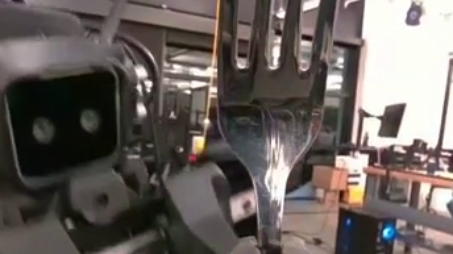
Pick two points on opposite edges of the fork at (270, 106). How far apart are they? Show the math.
Actual size ≈ 2.6 cm
Endpoints: (218, 103), (321, 109)
Size in the image = √((321 − 218)² + (109 − 103)²) = 103 px
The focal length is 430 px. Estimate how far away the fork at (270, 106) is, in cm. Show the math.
Depth = focal length × actual size / size in the image = 430 × 2.6 / 103 = 10.9 cm
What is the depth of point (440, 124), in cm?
378.1
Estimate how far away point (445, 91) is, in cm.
382.8
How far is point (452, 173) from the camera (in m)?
3.408
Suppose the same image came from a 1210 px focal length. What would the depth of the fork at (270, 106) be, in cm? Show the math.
Depth = focal length × actual size / size in the image = 1210 × 2.6 / 103 = 30.5 cm
